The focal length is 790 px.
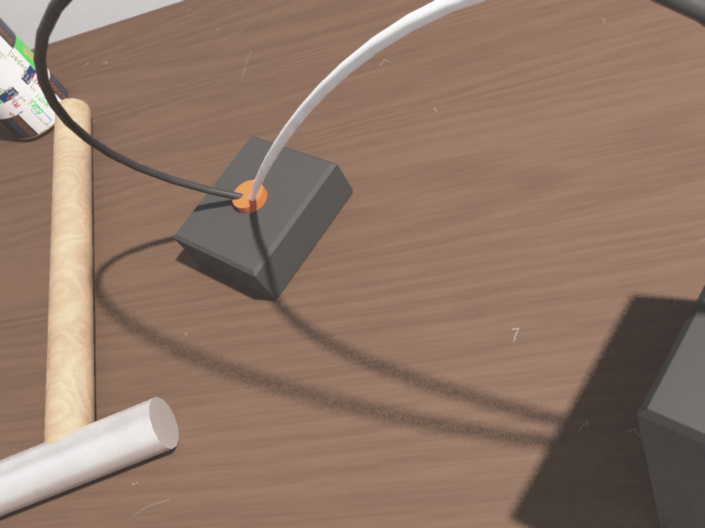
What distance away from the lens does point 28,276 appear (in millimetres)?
507

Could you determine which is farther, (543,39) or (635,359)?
(543,39)

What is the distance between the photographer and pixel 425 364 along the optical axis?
0.369m

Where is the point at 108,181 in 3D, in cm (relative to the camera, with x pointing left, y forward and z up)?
(16.4, 52.9, 5.6)

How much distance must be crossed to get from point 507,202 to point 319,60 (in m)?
0.184

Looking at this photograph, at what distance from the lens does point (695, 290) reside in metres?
0.340

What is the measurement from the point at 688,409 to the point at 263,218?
26.3 centimetres

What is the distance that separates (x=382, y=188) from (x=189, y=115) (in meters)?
0.172

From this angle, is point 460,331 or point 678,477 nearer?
point 678,477

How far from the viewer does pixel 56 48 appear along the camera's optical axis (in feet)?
2.126

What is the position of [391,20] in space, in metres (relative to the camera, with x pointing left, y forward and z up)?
(-0.025, 0.511, 0.158)

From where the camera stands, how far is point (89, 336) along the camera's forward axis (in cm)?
44.0

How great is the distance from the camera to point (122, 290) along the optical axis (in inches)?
18.45

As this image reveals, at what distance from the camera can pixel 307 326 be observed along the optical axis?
0.405 m

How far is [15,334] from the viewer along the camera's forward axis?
0.483 metres

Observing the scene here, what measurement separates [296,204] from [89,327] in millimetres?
139

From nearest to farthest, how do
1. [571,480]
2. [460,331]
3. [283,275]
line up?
[571,480], [460,331], [283,275]

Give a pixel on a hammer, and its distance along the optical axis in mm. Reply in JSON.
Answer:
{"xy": [73, 353], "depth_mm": 424}
